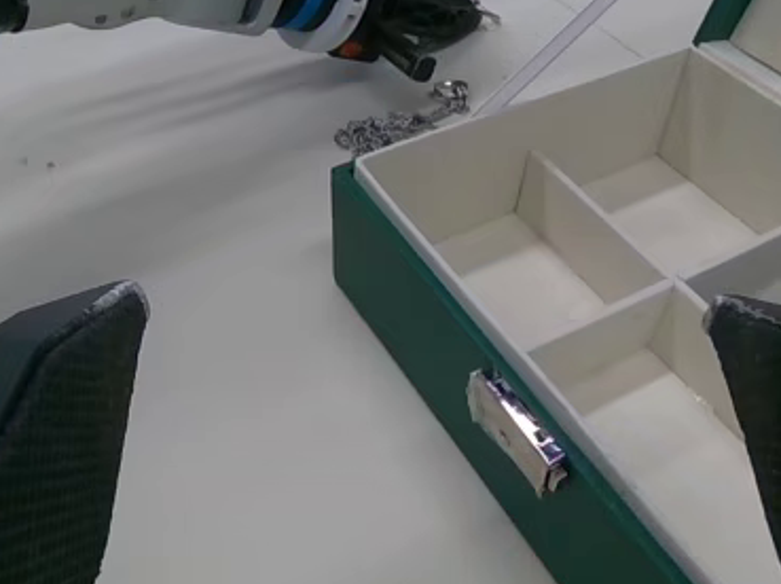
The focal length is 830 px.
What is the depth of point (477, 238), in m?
0.340
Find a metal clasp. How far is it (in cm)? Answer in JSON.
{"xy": [500, 411], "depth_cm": 22.2}
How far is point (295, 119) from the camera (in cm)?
40.4
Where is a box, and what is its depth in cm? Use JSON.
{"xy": [538, 252], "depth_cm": 33.5}
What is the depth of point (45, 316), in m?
0.083
